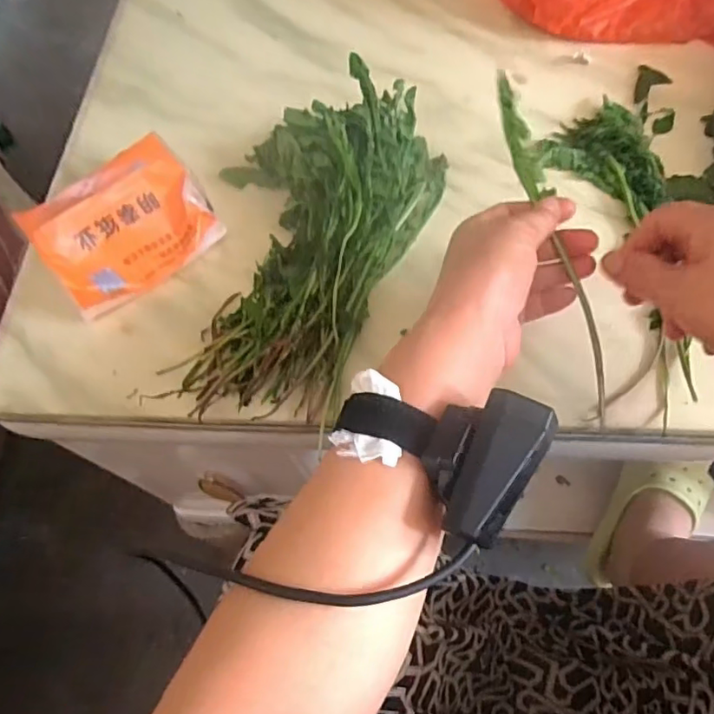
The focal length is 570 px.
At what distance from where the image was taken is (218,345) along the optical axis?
0.444 meters

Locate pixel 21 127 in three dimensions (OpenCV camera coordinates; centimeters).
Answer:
(-77.0, -51.9, 155.2)

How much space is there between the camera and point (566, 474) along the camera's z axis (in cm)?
71.3

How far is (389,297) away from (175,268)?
0.580 feet

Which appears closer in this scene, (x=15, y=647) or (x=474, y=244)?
(x=474, y=244)

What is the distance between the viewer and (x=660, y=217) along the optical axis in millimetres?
320

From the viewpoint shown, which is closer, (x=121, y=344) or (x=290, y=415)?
(x=290, y=415)

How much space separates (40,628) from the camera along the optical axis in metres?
0.941

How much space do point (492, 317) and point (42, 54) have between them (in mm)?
1718

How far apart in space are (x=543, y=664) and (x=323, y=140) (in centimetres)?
48.1

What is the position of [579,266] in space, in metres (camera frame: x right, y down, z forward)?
(0.145, -0.056, 0.360)

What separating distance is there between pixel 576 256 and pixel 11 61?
1658 millimetres

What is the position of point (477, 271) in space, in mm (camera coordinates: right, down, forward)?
(64, -42, 296)

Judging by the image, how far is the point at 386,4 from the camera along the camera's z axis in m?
0.639

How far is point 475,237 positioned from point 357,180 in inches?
6.47

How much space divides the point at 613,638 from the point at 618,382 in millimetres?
187

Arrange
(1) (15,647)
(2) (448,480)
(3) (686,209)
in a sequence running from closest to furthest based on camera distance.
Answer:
(2) (448,480)
(3) (686,209)
(1) (15,647)

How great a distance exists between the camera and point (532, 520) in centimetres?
71.1

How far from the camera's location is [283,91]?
60.7 cm

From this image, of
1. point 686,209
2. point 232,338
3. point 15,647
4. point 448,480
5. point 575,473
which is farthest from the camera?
point 15,647

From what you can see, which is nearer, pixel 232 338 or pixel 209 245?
pixel 232 338

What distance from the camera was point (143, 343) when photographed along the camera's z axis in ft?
1.631

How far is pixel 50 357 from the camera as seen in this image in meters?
0.490
